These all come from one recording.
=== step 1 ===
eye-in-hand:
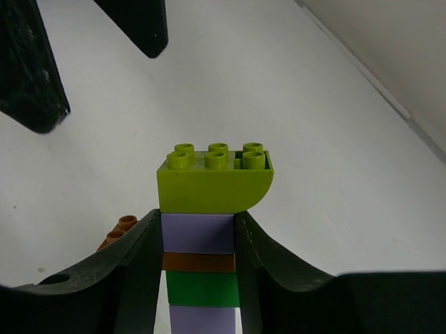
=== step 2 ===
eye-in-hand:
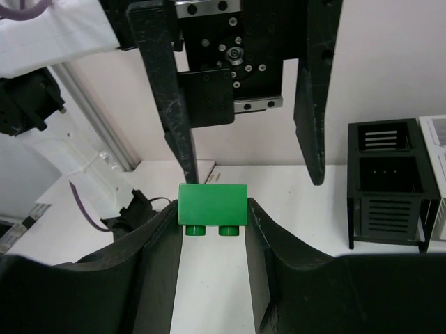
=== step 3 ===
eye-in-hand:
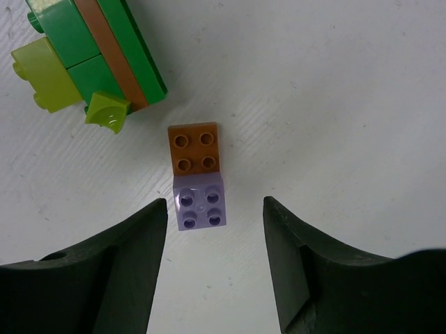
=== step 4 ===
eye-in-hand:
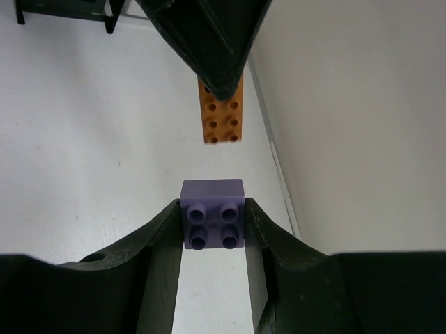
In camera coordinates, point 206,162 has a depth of seventeen inches.
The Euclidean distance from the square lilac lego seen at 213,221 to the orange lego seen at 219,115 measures four inches.
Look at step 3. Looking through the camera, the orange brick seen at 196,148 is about seven inches away.
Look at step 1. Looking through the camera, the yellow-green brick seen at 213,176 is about five inches away.
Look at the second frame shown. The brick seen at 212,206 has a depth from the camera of five inches.
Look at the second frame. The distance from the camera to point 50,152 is sixteen inches.
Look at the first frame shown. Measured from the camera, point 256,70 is eighteen inches away.
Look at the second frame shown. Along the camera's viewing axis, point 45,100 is fifteen inches out.
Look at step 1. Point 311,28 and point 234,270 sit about eighteen inches from each other.
